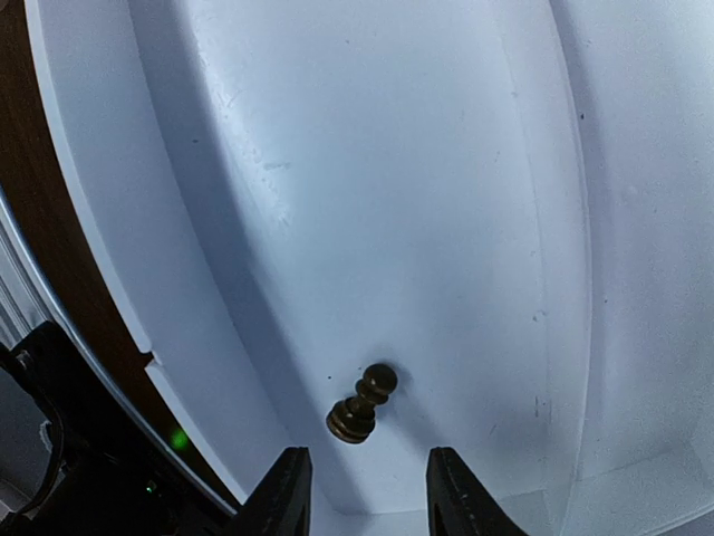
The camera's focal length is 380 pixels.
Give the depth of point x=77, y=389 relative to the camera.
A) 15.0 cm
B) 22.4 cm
A
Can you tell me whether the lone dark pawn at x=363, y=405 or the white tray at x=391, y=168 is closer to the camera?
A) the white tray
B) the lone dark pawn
A
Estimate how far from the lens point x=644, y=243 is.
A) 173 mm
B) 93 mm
B
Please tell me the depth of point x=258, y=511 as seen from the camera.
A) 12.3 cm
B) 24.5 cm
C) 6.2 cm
C
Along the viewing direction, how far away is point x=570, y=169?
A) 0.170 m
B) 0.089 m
B
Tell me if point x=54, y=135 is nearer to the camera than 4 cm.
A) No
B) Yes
A
